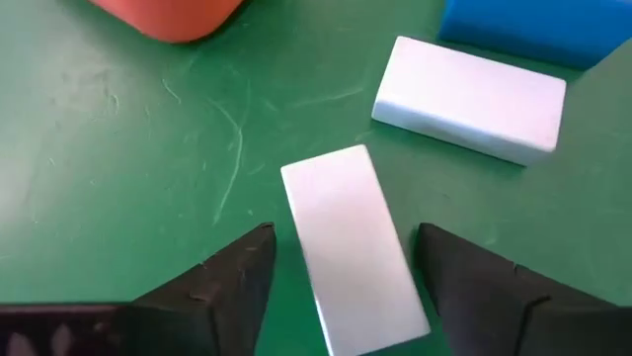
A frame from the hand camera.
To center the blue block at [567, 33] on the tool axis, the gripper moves 7.4 cm to the right and 6.6 cm up.
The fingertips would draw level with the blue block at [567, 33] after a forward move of 2.1 cm.
